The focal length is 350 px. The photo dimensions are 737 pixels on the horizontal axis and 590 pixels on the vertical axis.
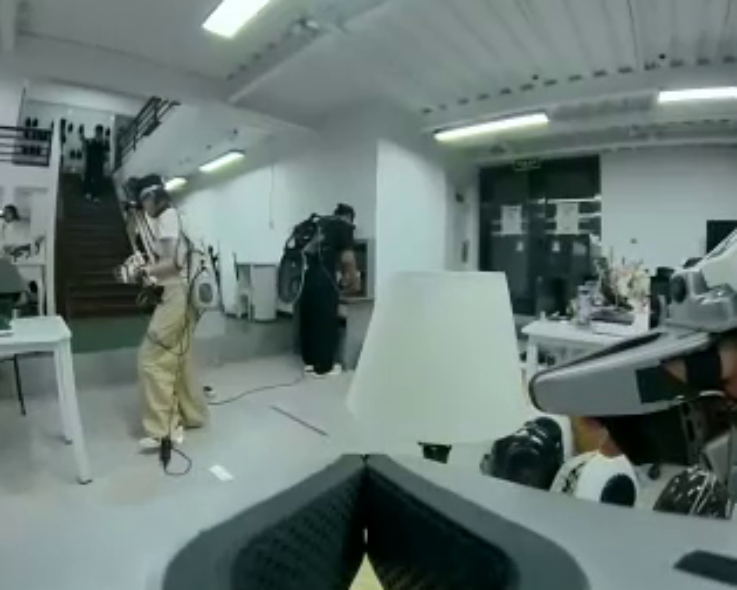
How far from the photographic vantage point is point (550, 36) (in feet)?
7.48

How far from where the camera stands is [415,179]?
158.84 inches

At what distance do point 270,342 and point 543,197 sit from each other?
4.13 m

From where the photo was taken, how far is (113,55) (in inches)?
91.34

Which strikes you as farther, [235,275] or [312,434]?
[235,275]

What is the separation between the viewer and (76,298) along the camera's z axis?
3.98 meters

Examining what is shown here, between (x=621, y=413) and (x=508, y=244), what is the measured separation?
5186 millimetres

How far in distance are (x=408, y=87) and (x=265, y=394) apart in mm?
3311

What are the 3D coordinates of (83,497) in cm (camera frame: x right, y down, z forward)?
(-134.7, 97.9, 127.7)

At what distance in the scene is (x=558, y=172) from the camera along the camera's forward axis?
4.41 m

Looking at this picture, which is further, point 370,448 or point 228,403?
point 228,403

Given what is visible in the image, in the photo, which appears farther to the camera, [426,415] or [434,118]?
[434,118]

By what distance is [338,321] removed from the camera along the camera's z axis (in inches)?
128.30

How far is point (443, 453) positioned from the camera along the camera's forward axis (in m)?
0.43

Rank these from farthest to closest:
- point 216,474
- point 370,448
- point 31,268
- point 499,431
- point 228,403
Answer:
point 31,268 > point 228,403 > point 370,448 > point 216,474 > point 499,431

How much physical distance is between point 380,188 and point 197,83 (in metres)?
2.15

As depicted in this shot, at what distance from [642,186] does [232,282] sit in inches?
226.23

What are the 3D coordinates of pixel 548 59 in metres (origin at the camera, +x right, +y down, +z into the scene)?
(1.630, -2.099, 2.616)

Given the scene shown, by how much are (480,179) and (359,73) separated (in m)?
2.73

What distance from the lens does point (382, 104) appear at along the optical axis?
3.60 meters

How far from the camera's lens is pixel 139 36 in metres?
2.18

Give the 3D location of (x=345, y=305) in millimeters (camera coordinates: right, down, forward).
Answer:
(-227, 103, 3415)

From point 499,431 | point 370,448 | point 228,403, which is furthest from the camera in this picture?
point 228,403
